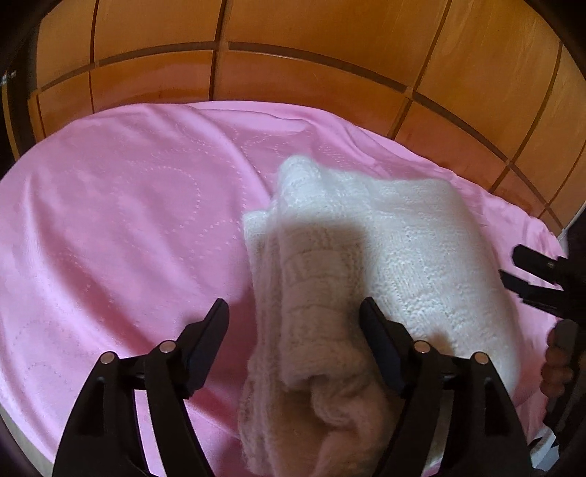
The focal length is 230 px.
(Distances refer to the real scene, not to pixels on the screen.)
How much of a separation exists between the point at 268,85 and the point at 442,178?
0.413 m

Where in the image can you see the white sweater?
[403, 250]

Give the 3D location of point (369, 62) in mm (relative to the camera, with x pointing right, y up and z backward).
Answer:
(146, 345, -298)

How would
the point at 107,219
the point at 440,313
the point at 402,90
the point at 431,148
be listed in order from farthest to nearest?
the point at 431,148 > the point at 402,90 > the point at 107,219 > the point at 440,313

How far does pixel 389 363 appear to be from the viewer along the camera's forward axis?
0.073 metres

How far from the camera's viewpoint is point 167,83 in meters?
0.338

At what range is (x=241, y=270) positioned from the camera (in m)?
0.169

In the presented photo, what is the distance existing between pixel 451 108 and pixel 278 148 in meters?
0.398

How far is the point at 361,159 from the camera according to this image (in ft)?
1.087

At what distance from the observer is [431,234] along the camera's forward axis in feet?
0.484

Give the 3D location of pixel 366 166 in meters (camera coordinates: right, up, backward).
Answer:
(0.115, 0.124, -0.320)

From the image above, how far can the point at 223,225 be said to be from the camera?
191 millimetres

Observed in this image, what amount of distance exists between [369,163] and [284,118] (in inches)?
6.33

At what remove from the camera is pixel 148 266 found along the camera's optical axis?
150 millimetres

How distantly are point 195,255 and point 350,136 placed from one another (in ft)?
1.090

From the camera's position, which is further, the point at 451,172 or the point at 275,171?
the point at 451,172

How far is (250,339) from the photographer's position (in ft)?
0.454

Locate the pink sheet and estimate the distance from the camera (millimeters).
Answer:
(128, 220), 167 millimeters
